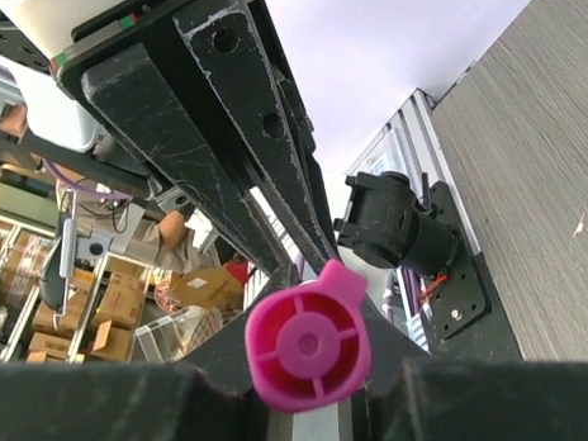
Where along the depth axis is pixel (383, 56), counting from the camera in centimetres? Number only. 71.3
What's the range from the camera to pixel (545, 153) in centimetres? Number only. 48.0
What depth does the camera see pixel (390, 214) at in centimetres? Number only. 48.1
Guess how far pixel (309, 350) is from the lens. (in centimetres) Number only. 6.9
Give me the range from the camera to pixel (345, 13). (in centimetres) Number only. 66.4
Out of pixel (351, 148) and pixel (584, 3), which is closer in? pixel (584, 3)
